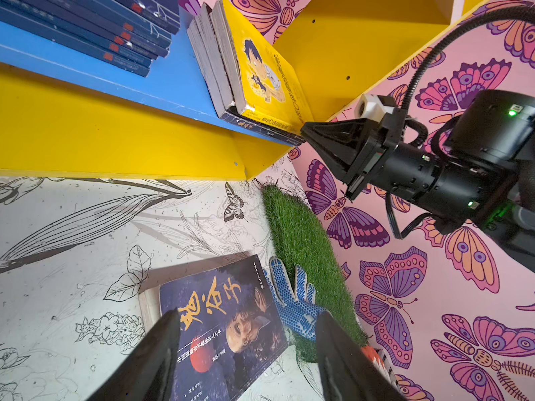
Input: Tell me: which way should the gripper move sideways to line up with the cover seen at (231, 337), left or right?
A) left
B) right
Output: A
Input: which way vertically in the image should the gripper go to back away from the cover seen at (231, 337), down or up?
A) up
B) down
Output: A
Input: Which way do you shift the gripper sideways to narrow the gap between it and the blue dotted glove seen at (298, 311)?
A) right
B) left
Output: A
